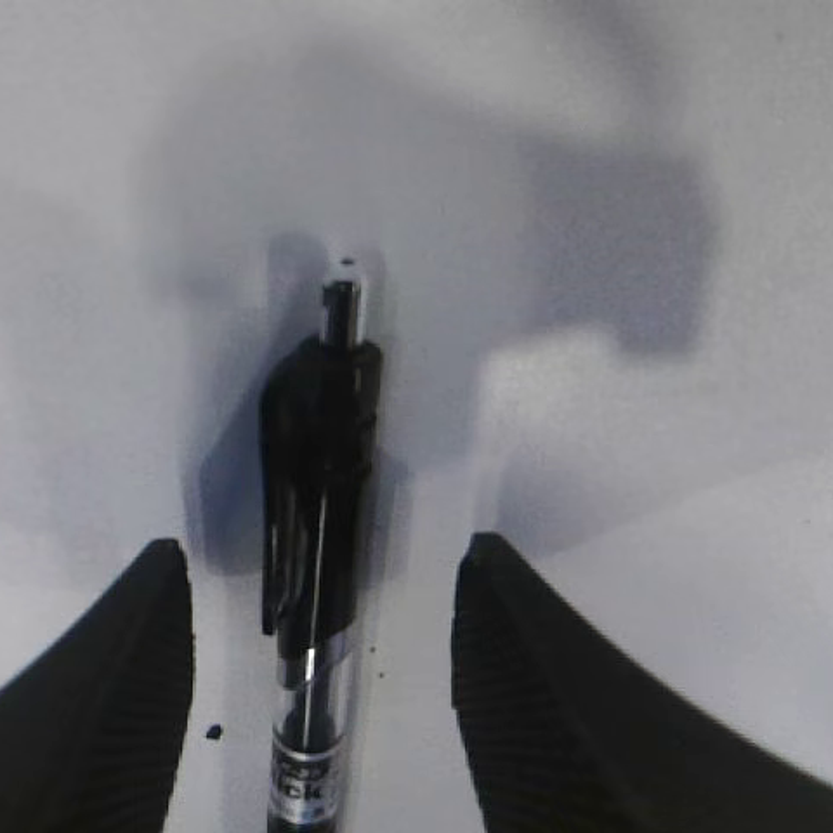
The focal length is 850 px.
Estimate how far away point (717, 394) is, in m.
0.119
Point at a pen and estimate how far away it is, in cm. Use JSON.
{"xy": [318, 403], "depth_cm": 10.8}
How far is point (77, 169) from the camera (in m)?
0.104
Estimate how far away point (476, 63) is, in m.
0.100
